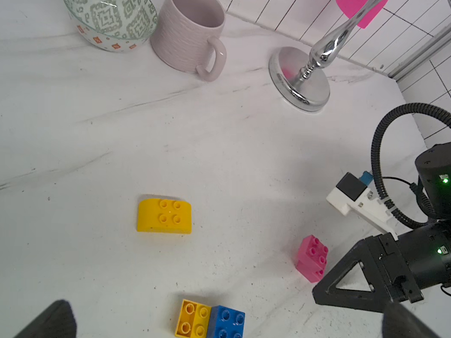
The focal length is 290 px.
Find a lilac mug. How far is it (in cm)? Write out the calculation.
Location: (186, 40)
Edge pixels: (159, 16), (219, 39)
Span in pixels = sqrt((219 - 159)^2 + (39 - 16)^2) = 64 px
Real span ≈ 8.8 cm
Depth = focal length * real span / span in pixels = 290 * 8.8 / 64 = 39.9 cm
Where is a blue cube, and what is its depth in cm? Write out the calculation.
Location: (225, 327)
Edge pixels: (208, 323), (243, 330)
Span in pixels = sqrt((243 - 208)^2 + (330 - 323)^2) = 36 px
Real span ≈ 3.7 cm
Depth = focal length * real span / span in pixels = 290 * 3.7 / 36 = 29.8 cm
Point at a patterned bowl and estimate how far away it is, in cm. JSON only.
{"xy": [111, 8], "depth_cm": 41.2}
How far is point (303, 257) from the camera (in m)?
0.386
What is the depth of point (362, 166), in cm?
59.4
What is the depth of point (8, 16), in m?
0.354
